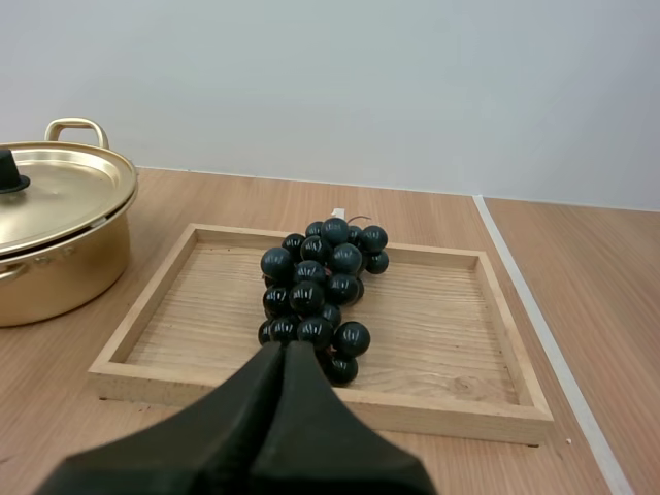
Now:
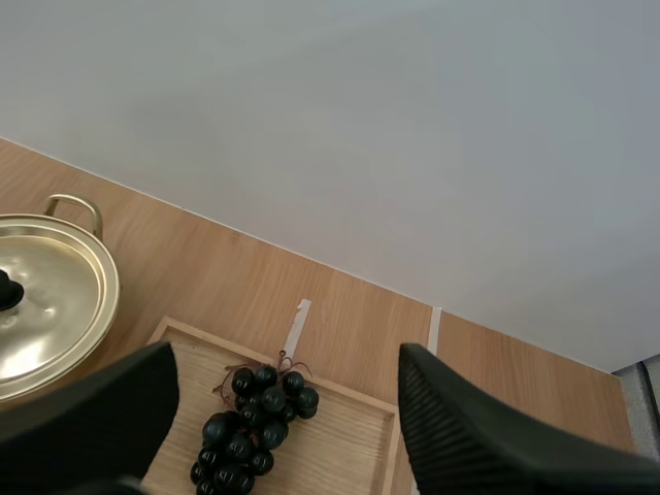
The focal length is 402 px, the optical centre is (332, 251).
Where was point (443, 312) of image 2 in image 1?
[486, 198]
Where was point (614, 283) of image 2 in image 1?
[643, 72]
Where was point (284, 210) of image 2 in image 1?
[291, 125]
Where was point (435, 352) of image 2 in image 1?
[494, 224]
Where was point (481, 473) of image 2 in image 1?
on the gripper
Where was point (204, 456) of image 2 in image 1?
[271, 297]
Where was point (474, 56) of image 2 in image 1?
out of view
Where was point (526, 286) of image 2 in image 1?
[557, 120]
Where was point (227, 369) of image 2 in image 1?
hidden
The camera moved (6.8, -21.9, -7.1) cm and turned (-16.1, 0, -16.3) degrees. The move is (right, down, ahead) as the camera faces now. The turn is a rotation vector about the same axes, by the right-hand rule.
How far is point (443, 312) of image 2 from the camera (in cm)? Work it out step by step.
Match in image 1: (486, 198)
Lens distortion: small
Without the rotation = (486, 198) rotated by (16.1, 0, 16.3) degrees = (522, 127)
Disparity in y = 127 - 312 = -185 px
Pixels from centre = 127 - 251 = -124 px
Depth = (focal length × move down - pixels from centre × move ahead) / disparity = (402 × (-21.9) - (-124) × (-7.1)) / (-185) = (-8803.8 - 880.4) / (-185) = -9684.2 / (-185) = 52.3 cm
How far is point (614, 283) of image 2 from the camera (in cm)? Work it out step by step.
Match in image 1: (643, 72)
Lens distortion: small
Without the rotation = (643, 72) rotated by (16.1, 0, 16.3) degrees = (751, 34)
Disparity in y = 34 - 283 = -249 px
Pixels from centre = 34 - 251 = -217 px
Depth = (focal length × move down - pixels from centre × move ahead) / disparity = (402 × (-21.9) - (-217) × (-7.1)) / (-249) = (-8803.8 - 1540.7) / (-249) = -10344.5 / (-249) = 41.5 cm
